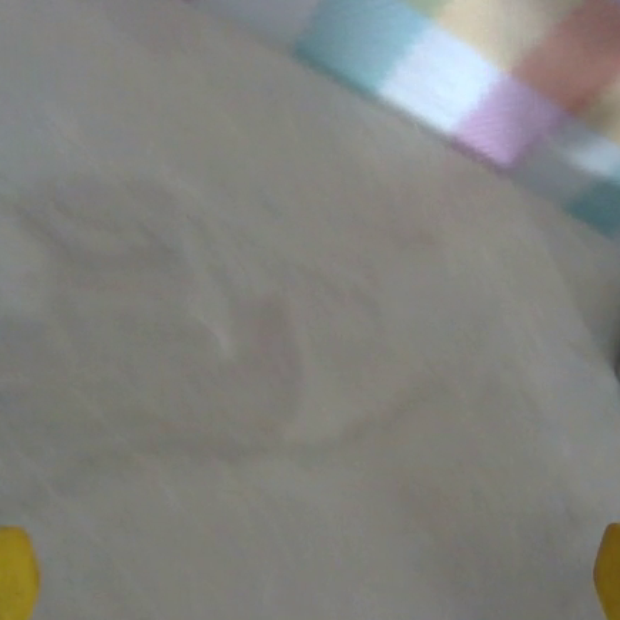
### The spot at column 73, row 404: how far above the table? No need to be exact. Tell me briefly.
It's 0 in up.

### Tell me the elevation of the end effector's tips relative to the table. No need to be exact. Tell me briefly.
The tips are 7 in up.

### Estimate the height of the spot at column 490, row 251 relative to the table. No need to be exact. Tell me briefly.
It's 0 in up.

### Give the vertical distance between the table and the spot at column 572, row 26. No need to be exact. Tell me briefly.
Its height is 5 in.

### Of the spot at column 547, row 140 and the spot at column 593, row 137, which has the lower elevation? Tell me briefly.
The spot at column 547, row 140 is lower.

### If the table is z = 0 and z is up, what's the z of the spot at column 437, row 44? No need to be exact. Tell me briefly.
It's 3 in up.

